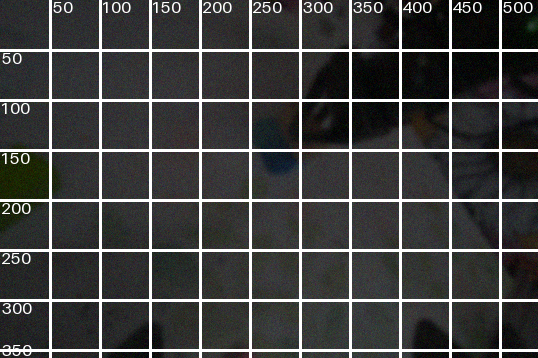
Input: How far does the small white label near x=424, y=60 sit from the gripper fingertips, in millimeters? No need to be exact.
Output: Around 186mm.
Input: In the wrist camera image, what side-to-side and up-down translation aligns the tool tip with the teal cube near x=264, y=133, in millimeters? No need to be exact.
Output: 27mm to the left / 1mm up.
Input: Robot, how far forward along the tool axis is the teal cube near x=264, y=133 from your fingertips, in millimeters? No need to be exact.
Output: Around 259mm.
